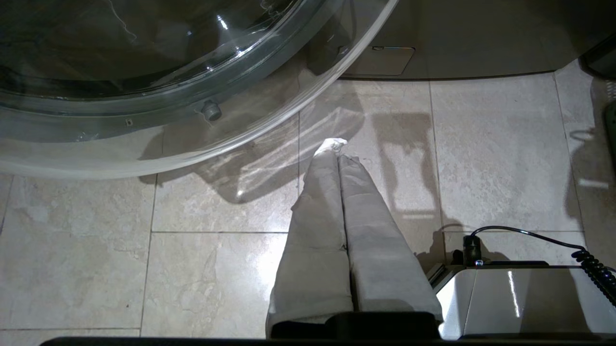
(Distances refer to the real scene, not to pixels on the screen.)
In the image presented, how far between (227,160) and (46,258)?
450mm

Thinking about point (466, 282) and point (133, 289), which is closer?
point (466, 282)

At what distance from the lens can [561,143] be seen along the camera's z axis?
0.76 metres

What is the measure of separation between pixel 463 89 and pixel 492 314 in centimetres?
56.7

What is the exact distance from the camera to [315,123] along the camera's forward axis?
76.1cm

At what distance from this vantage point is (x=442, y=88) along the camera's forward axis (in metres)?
0.79

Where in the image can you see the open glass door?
(168,72)

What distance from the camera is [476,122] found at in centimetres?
77.2

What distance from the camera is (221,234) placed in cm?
69.8

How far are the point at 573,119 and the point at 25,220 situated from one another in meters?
1.34

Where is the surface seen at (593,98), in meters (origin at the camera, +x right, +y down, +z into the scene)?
(0.734, -0.202, 0.791)

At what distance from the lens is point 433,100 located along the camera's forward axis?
2.570 feet

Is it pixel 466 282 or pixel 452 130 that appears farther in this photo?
pixel 452 130

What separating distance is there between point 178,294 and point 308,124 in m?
0.48

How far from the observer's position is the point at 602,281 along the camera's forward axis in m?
0.44

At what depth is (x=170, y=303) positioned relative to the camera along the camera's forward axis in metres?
0.66

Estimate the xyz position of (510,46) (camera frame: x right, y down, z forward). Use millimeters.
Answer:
(436, -282, 662)
